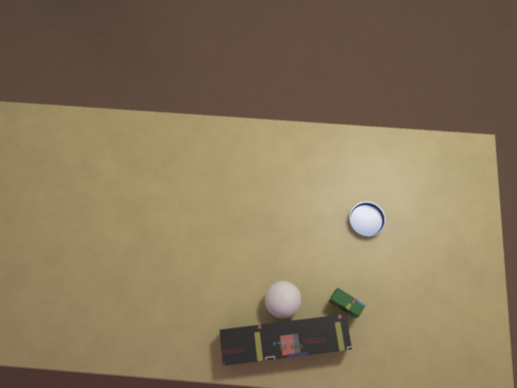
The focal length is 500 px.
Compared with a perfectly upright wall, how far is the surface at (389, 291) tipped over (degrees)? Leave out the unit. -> 90
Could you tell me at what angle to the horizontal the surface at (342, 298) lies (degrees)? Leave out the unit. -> 1
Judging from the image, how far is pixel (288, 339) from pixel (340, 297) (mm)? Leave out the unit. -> 120
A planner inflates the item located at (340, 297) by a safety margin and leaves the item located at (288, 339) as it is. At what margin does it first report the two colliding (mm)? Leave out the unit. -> 9
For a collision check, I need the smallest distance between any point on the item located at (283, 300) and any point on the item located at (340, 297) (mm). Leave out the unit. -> 53
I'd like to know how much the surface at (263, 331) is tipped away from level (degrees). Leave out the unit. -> 0
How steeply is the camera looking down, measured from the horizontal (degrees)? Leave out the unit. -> 72
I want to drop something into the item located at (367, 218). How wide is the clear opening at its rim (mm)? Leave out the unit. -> 67
